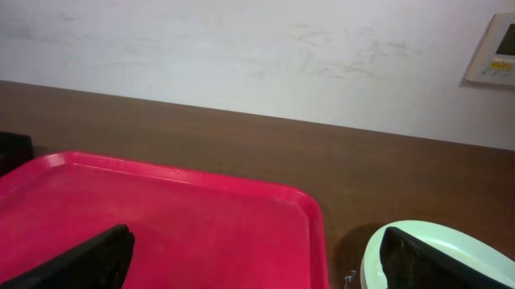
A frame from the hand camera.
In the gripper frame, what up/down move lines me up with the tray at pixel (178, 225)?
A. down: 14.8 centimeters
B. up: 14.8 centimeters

A

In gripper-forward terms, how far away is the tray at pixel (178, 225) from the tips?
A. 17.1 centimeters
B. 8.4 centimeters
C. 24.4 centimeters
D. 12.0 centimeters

A

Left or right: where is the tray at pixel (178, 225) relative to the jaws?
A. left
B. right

A

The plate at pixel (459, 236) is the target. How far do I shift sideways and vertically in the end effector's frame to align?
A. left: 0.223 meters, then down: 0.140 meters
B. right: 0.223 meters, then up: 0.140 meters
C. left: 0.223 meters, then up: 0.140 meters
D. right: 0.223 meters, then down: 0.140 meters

D

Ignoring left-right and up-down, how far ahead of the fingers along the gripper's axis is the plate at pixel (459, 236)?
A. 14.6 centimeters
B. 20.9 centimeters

A

